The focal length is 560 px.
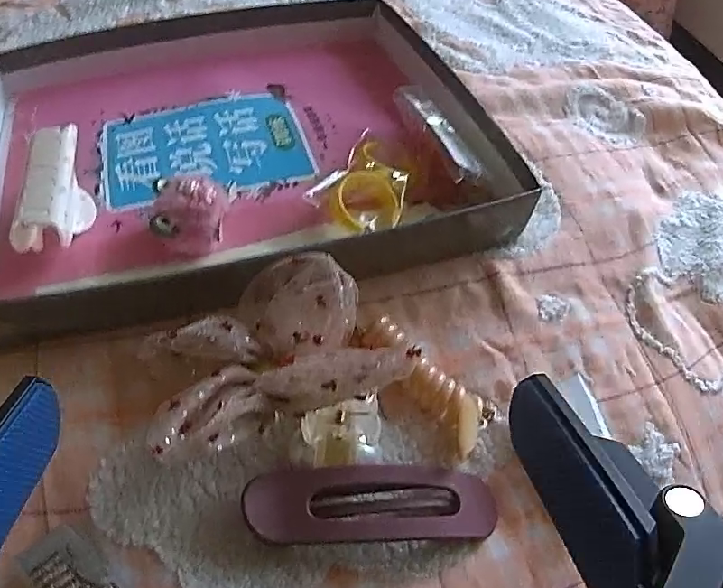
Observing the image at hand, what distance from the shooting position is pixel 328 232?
287mm

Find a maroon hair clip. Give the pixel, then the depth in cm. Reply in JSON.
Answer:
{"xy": [367, 506], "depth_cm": 20.8}

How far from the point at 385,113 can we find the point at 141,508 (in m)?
0.277

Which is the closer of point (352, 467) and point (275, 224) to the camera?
point (352, 467)

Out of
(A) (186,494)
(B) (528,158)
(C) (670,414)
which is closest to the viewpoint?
(A) (186,494)

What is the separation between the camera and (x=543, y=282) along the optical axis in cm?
29.4

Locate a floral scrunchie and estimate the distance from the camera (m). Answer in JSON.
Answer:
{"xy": [291, 334], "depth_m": 0.220}

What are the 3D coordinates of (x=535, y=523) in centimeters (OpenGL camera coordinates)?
(8.0, -10.2, -22.5)

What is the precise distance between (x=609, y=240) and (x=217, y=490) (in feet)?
0.859

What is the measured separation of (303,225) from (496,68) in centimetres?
23.7

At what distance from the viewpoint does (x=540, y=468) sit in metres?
0.099

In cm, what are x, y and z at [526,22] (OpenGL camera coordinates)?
(17.0, 25.7, -48.1)

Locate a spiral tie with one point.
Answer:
[440, 397]

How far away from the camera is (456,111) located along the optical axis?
33.4 cm

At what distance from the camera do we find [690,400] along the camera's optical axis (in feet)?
0.875

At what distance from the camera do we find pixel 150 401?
225 millimetres

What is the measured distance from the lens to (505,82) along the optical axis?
0.401m

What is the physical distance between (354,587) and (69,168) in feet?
0.779

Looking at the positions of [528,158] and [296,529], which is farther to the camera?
[528,158]

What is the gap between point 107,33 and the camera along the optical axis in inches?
13.09

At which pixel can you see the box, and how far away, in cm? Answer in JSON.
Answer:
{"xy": [245, 289], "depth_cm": 24.6}
